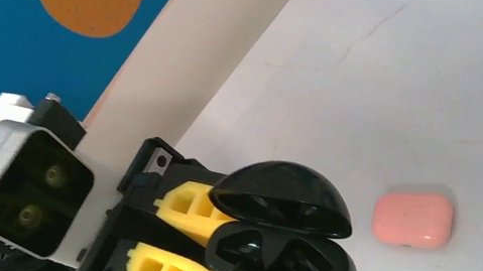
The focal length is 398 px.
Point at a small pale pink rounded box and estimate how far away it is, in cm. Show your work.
Pixel: (414, 219)
Edge pixels: (411, 246), (415, 190)
Span in pixels = sqrt((415 - 411)**2 + (246 - 190)**2) = 56 px
Actual span ~ 4.6 cm
Distance = focal length * actual span / span in pixels = 398 * 4.6 / 56 = 32.7 cm
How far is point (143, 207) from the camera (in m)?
0.174
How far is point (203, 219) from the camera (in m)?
0.155
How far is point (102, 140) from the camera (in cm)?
67.6
